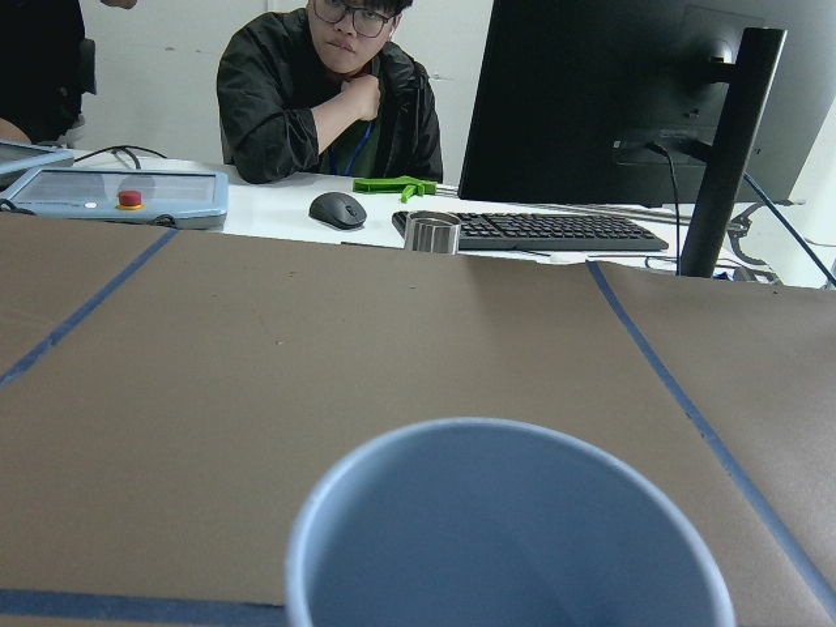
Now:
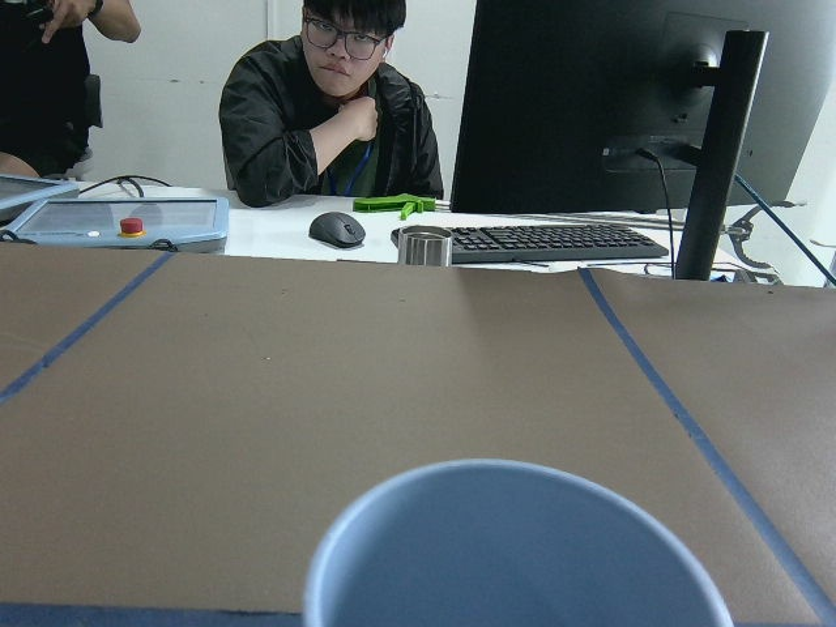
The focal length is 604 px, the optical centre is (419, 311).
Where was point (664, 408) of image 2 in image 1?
[676, 407]
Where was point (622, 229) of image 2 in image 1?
[622, 220]
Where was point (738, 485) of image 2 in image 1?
[751, 487]
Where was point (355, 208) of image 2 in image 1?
[356, 188]
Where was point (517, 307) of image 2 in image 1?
[527, 299]
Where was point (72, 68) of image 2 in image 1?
[66, 31]
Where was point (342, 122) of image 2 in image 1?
[345, 100]
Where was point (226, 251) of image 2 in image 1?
[226, 228]
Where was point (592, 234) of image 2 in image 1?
[593, 225]
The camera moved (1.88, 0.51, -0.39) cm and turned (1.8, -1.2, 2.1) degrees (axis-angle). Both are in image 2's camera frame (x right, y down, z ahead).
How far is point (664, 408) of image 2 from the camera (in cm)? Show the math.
In image 1: (676, 407)
Lens distortion: small
With the camera's turn undone = (676, 407) rotated by (-1.8, 1.2, -2.1) degrees = (696, 418)
Parallax in x = 696 - 664 = 32 px
Pixels from centre = 696 - 419 = 277 px
Depth = (focal length * move right - pixels from centre * move ahead) / parallax = (604 * 1.88 - 277 * (-0.39)) / 32 = (1135.52 - (-108.03)) / 32 = 1243.55 / 32 = 38.9 cm
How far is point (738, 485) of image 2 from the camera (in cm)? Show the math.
In image 1: (751, 487)
Lens distortion: small
With the camera's turn undone = (751, 487) rotated by (-1.8, 1.2, -2.1) degrees = (778, 497)
Parallax in x = 778 - 738 = 40 px
Pixels from centre = 778 - 419 = 359 px
Depth = (focal length * move right - pixels from centre * move ahead) / parallax = (604 * 1.88 - 359 * (-0.39)) / 40 = (1135.52 - (-140.01)) / 40 = 1275.53 / 40 = 31.9 cm
